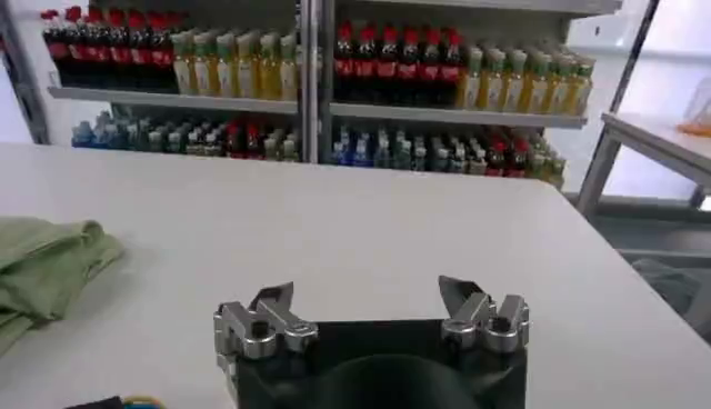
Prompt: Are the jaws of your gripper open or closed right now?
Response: The gripper's jaws are open, with nothing held between them.

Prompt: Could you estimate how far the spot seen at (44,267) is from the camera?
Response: about 32.0 centimeters

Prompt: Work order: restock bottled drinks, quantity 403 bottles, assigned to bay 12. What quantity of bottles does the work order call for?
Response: 403 bottles

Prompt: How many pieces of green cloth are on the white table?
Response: Just one

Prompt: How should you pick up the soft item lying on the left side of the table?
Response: Pinch a raised fold of the fabric gently between your jaws and lift it slowly so it doesn't drag other things along.

